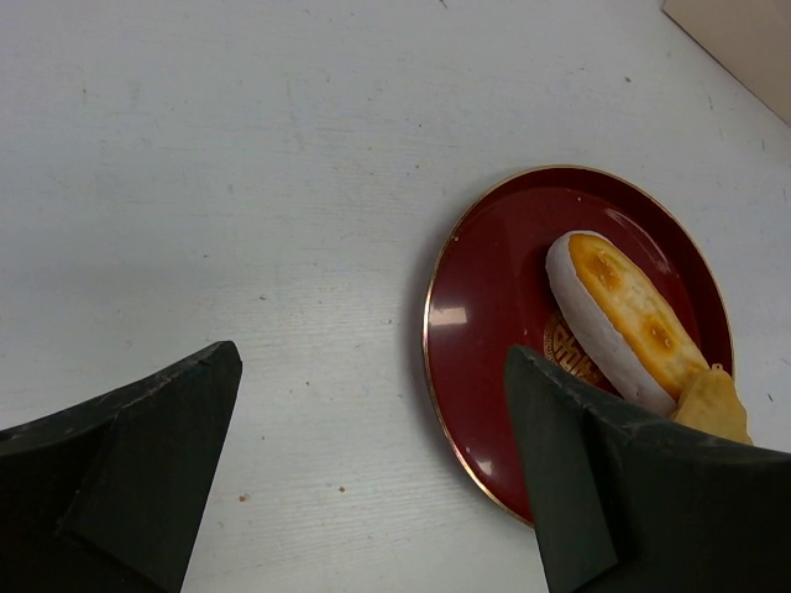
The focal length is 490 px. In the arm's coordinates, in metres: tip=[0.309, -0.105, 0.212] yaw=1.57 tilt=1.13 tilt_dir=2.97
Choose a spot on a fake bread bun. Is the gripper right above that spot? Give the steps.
Fake bread bun: pixel (622, 321)
Going straight down, the gripper lands at: (281, 383)
Offset right in the image: about 0.248 m
Offset up in the image: about 0.048 m
Image right, in the arm's axes = (cos(yaw), sin(yaw)) = (cos(1.57), sin(1.57)) = (0.001, 1.000)
Image up, in the arm's axes = (-sin(yaw), cos(yaw)) = (-1.000, 0.001)
Move = offset right * image right + offset up * image up = 0.248 * (0.001, 1.000) + 0.048 * (-1.000, 0.001) = (-0.048, 0.248) m
Goal = tip + move = (0.309, -0.105) + (-0.048, 0.248) = (0.261, 0.143) m
Distance to move = sqrt((-0.048)^2 + 0.248^2) = 0.253 m
Lined up (within 0.02 m)? 0.253 >= 0.02, so no
